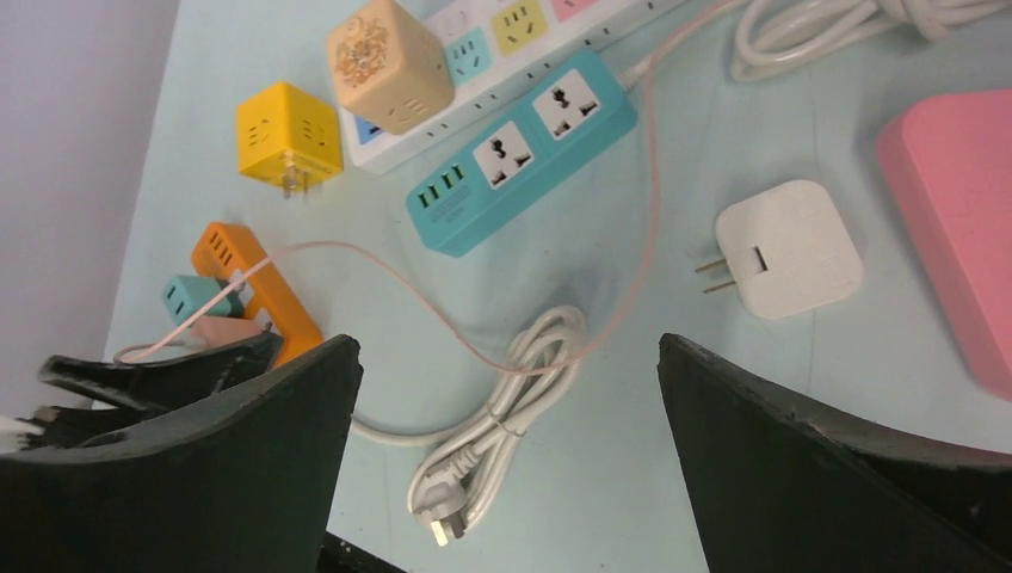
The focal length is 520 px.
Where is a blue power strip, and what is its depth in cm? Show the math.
Location: (571, 118)
Endpoints: (418, 231), (618, 81)
Size in pixels = sqrt((618 - 418)^2 + (231 - 81)^2) = 250 px
Real size ≈ 15.7 cm
Distance = focal length * real size / size in pixels = 520 * 15.7 / 250 = 32.7 cm
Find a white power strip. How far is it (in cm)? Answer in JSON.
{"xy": [507, 38], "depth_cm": 33.4}
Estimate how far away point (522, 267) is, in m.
0.34
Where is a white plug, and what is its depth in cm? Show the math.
Location: (791, 262)
Endpoints: (751, 198), (798, 312)
Size in pixels = sqrt((798 - 751)^2 + (312 - 198)^2) = 123 px
Real size ≈ 6.3 cm
Distance = focal length * real size / size in pixels = 520 * 6.3 / 123 = 26.6 cm
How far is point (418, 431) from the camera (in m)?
0.37
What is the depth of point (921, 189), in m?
0.21
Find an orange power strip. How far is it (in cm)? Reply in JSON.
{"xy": [226, 251], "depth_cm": 44.0}
